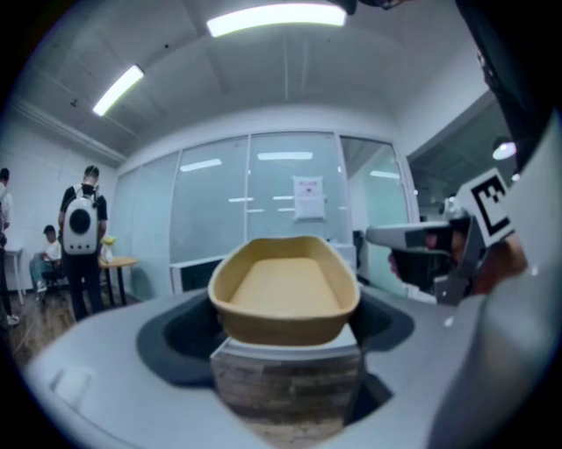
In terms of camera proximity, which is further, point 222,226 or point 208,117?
point 208,117

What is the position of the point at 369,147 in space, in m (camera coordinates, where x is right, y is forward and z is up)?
(1.190, 1.461, 1.060)

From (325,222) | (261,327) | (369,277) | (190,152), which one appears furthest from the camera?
(369,277)

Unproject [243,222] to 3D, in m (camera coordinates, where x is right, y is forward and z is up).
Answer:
(-0.396, 1.346, 0.031)

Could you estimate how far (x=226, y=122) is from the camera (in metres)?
1.50

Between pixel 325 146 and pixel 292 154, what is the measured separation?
1.380 ft

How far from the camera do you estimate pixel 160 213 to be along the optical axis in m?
1.43

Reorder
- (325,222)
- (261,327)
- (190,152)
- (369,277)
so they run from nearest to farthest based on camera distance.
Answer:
(261,327) → (325,222) → (190,152) → (369,277)

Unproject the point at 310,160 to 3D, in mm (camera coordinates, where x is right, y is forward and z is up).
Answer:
(323, 1392, 740)

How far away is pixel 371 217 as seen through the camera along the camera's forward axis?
1.47 metres

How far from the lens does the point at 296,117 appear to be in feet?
4.79

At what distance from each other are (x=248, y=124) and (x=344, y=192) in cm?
150.7

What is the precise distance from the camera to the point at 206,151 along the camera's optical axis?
58.07 inches

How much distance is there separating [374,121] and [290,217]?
1.94 m

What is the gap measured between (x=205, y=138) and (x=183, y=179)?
635 mm

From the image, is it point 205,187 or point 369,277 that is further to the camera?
point 369,277

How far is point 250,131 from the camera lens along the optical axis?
1457mm

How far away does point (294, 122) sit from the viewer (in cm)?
145.1

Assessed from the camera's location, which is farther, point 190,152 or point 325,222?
point 190,152

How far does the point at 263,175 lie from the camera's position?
1390mm

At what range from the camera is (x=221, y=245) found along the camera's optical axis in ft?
4.39

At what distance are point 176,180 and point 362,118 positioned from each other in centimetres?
273.7

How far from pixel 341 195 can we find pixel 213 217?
141.0cm
